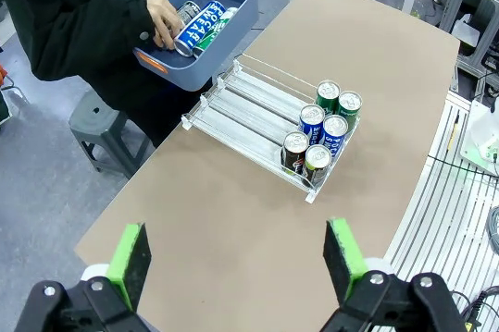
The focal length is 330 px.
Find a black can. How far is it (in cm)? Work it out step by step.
Location: (294, 148)
Endpoints: (281, 149), (305, 155)
Apparent size = √((305 - 281)² + (155 - 149)²) = 25 px
Actual size ≈ 4.9 cm
Depth = focal length · actual size / apparent size = 330 · 4.9 / 25 = 64.7 cm
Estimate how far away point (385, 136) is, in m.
0.788
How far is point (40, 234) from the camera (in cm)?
160.8
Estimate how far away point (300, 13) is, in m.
1.052
